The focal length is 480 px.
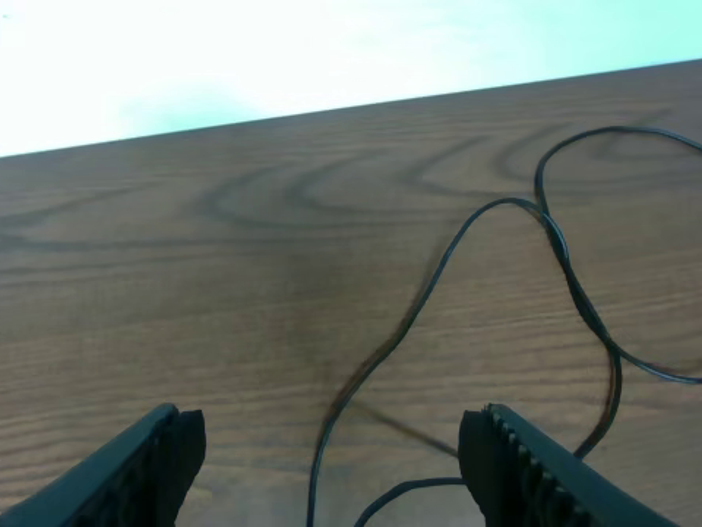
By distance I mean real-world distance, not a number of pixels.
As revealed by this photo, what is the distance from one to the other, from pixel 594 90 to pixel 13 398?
24.82 inches

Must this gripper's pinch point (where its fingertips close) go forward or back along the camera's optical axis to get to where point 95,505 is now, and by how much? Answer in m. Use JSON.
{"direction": "back", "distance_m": 0.036}

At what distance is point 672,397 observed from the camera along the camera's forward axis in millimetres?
374

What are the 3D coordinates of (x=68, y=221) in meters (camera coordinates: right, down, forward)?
(-0.271, -0.040, 0.441)

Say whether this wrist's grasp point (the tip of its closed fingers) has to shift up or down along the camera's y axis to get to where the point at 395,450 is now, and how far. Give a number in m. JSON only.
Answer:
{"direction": "down", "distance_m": 0.104}

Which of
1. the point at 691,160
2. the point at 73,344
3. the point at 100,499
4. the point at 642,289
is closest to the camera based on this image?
the point at 100,499

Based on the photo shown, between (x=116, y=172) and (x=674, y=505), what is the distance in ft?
1.800

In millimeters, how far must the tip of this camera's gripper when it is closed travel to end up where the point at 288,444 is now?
280

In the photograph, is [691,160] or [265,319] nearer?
[265,319]

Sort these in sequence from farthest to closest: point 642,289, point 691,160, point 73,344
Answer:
point 691,160
point 642,289
point 73,344

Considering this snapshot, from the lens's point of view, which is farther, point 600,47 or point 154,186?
point 600,47

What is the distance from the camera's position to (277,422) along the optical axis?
360 millimetres

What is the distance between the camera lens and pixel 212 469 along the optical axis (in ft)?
1.129

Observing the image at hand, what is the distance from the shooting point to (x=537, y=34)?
0.474m

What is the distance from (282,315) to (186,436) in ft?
1.008

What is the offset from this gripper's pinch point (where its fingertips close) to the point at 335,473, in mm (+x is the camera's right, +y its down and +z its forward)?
(-7, 119, 250)

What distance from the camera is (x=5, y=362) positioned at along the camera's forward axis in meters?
0.378

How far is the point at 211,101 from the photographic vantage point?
1.534 ft

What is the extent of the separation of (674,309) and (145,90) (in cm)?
51.1

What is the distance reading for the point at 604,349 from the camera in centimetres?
39.1

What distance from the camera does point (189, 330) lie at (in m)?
0.394

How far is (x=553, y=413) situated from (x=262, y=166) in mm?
339

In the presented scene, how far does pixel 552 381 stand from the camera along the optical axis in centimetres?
37.8

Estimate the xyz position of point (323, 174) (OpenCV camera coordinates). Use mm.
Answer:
(-27, -87, 468)

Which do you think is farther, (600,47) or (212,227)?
(600,47)

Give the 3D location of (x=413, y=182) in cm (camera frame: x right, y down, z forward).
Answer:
(6.0, -7.9, 46.6)

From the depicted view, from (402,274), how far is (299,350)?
0.368 feet
